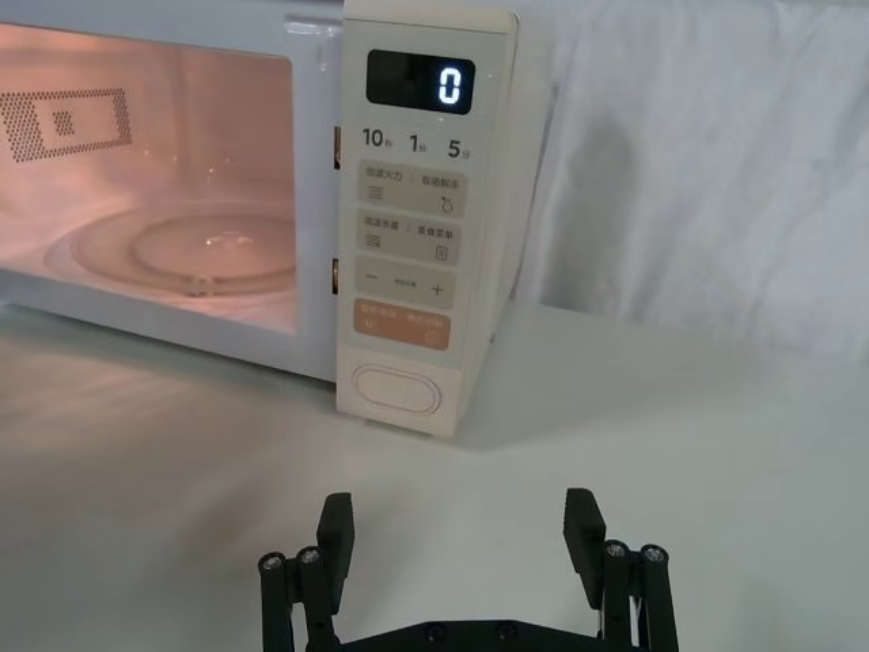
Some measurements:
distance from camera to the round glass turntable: 49.0 centimeters
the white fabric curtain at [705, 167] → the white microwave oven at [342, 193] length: 43.1 centimeters
